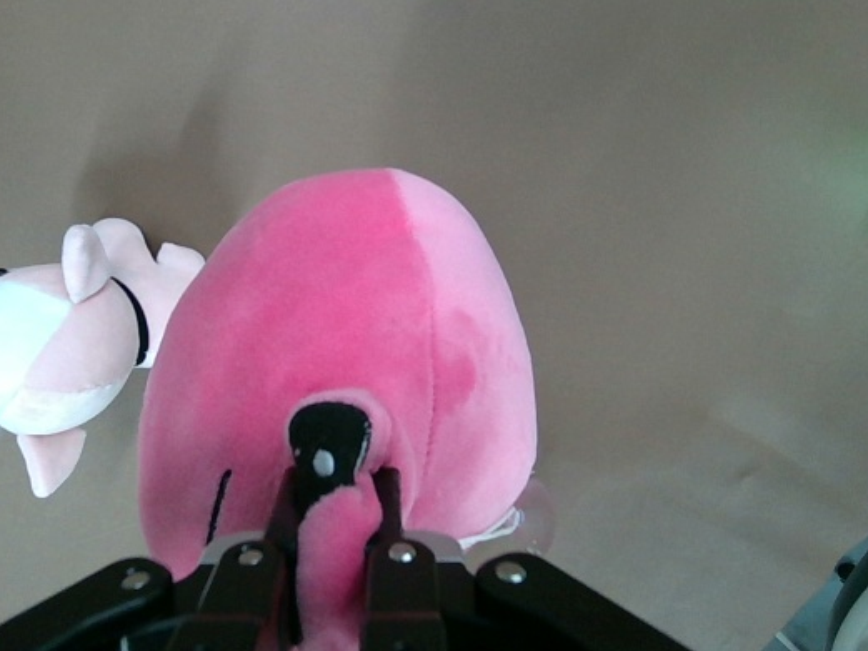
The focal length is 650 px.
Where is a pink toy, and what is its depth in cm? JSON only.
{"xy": [352, 305], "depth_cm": 17.4}
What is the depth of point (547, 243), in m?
0.531
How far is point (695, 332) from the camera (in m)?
0.567
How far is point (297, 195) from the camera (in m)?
0.199
